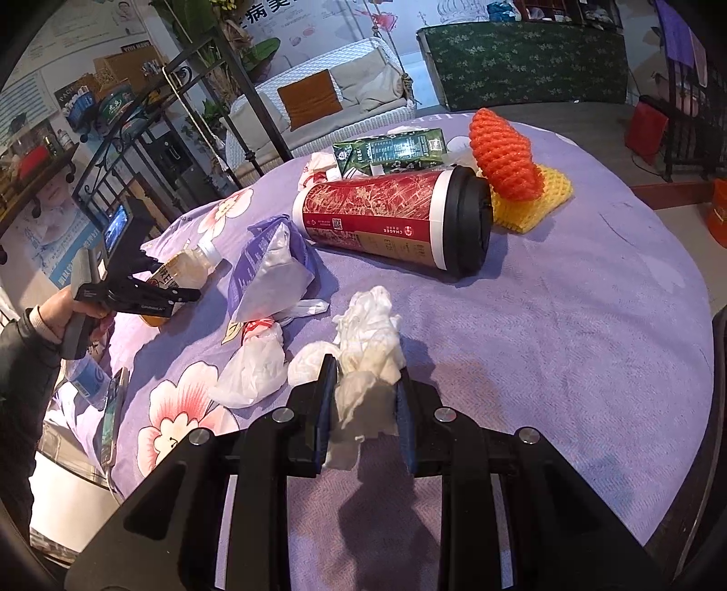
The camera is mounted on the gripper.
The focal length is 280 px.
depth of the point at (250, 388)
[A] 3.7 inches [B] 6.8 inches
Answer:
[B] 6.8 inches
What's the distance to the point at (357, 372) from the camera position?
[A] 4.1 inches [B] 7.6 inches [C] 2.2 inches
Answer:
[A] 4.1 inches
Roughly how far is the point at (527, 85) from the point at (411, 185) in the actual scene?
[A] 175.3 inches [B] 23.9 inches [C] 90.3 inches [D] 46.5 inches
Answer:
[C] 90.3 inches
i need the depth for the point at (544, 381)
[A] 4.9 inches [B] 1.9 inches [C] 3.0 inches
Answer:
[A] 4.9 inches
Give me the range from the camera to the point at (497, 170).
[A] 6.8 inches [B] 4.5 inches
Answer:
[A] 6.8 inches
